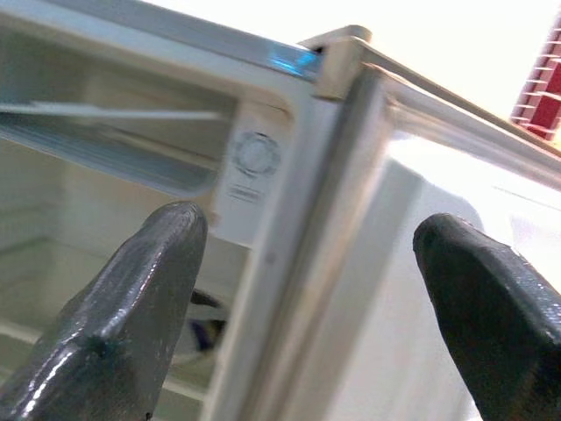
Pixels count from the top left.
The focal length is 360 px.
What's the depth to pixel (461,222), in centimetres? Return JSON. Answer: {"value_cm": 9.0}
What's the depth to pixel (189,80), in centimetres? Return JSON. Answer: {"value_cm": 27.9}
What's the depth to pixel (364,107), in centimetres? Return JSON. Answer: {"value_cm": 19.4}
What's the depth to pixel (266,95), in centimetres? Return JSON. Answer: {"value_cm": 26.3}
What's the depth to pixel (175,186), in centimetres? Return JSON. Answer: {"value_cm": 36.1}
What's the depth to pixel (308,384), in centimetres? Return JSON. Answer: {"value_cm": 22.5}
